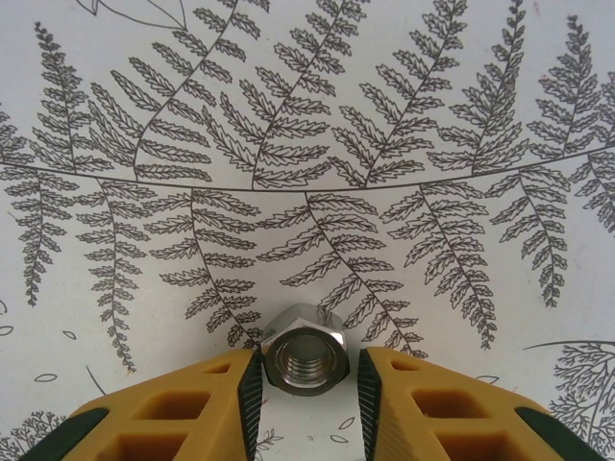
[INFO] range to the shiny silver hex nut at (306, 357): 9.1 cm
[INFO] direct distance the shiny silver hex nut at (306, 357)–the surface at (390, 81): 6.5 cm
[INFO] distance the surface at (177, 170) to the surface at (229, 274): 2.6 cm
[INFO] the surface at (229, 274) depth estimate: 8.8 cm
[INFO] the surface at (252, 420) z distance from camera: 8.3 cm
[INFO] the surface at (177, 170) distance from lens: 8.1 cm
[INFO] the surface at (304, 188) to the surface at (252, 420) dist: 5.2 cm
